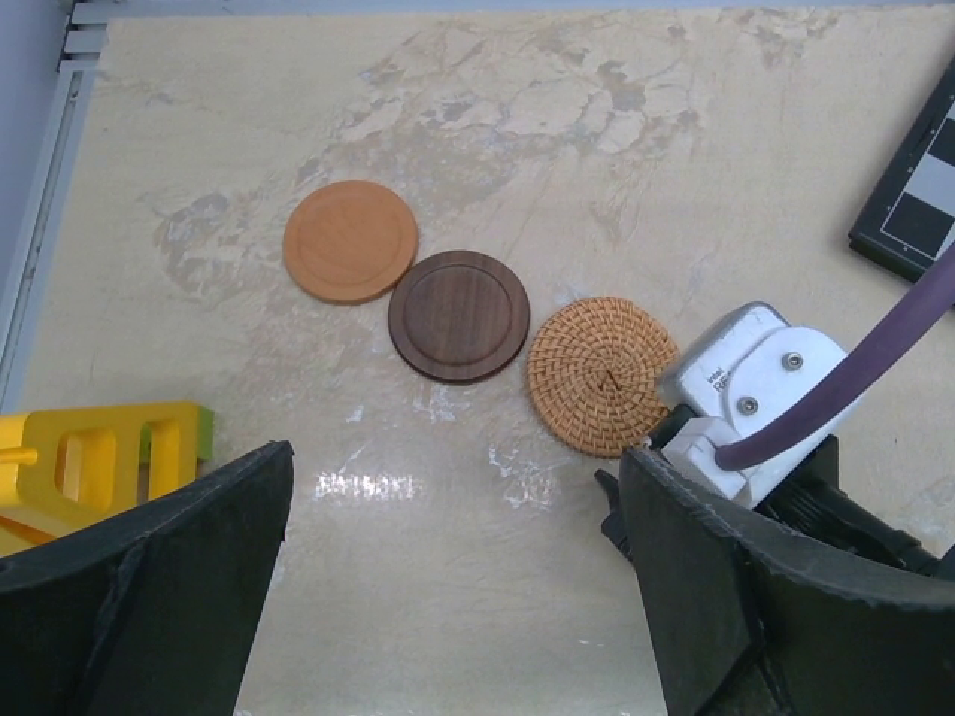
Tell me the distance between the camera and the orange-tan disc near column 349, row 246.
38.3 cm

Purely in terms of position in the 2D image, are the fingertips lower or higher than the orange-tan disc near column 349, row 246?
Lower

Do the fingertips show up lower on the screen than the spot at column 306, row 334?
Yes

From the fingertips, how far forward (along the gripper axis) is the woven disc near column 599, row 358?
16.0 cm

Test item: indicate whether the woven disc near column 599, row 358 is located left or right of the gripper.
Right

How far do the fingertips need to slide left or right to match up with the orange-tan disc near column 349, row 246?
8.1 cm left

